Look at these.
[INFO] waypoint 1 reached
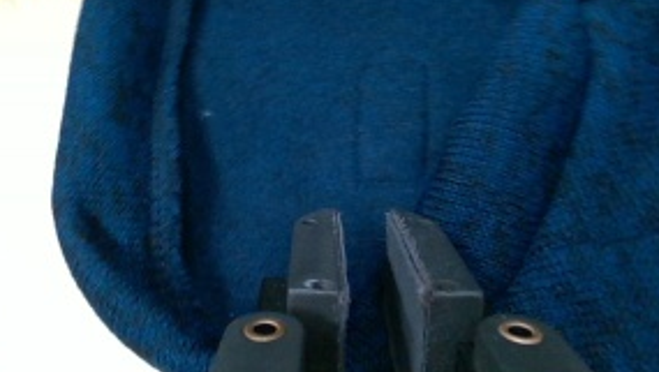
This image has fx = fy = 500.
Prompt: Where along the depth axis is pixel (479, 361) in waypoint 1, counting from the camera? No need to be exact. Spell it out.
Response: sixty-four millimetres

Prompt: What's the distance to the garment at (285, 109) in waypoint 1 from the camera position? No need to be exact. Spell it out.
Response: one hundred forty-six millimetres

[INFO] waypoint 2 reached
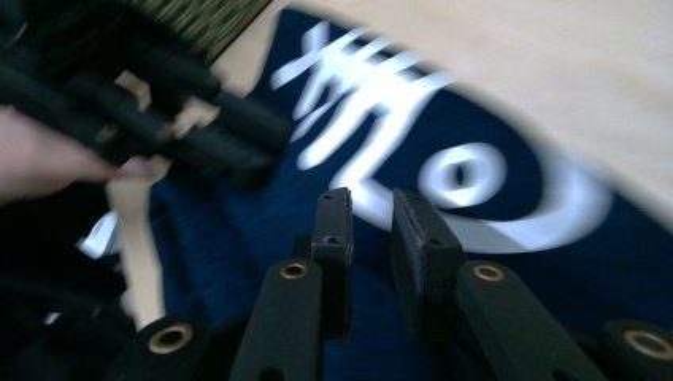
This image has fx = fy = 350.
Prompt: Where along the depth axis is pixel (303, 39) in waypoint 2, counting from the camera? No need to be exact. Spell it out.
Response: one hundred eighty-six millimetres

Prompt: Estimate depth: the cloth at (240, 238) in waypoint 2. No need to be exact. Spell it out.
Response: one hundred sixty-three millimetres

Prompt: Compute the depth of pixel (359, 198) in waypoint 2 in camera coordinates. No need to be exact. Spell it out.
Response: one hundred twenty-one millimetres

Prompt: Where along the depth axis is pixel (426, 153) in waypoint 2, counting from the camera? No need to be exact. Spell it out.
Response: one hundred twenty-one millimetres

